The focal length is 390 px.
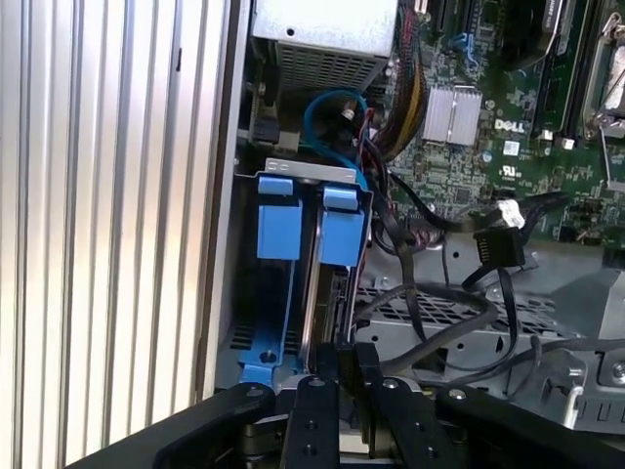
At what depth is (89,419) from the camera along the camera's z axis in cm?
36.6

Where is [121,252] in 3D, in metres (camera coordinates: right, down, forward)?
(-0.172, 0.012, 0.344)

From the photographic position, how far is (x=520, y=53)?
270 mm

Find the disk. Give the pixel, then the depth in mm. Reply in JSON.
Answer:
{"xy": [340, 234], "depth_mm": 192}

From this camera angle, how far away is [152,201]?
0.34 m

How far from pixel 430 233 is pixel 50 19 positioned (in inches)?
14.20

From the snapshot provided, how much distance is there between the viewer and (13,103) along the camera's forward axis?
12.61 inches

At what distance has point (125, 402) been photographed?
1.202ft

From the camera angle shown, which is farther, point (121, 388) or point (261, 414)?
point (121, 388)

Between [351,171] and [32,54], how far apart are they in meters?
0.30

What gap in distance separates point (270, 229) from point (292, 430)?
0.376 ft

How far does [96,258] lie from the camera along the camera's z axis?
34.4 cm

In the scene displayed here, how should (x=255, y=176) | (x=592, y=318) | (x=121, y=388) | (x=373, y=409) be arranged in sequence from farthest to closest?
1. (x=121, y=388)
2. (x=592, y=318)
3. (x=255, y=176)
4. (x=373, y=409)

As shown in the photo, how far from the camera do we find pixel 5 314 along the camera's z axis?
0.34 m

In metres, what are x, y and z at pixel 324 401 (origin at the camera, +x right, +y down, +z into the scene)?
(0.003, 0.043, 0.101)

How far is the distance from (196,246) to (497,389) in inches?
10.49

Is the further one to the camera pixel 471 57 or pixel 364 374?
pixel 471 57

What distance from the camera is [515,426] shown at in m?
0.09
